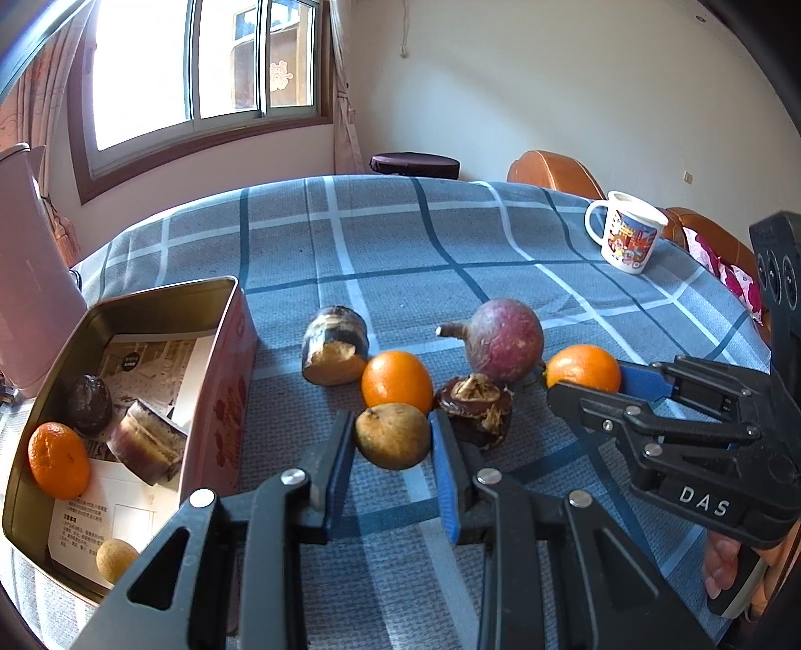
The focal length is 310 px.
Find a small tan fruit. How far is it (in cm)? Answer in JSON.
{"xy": [393, 434], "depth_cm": 10.4}
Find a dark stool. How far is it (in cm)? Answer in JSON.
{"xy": [426, 165], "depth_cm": 170.7}
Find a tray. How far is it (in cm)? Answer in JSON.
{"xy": [201, 305], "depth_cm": 18.8}
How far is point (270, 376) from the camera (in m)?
0.184
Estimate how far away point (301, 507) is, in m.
0.071
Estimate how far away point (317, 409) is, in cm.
16.7
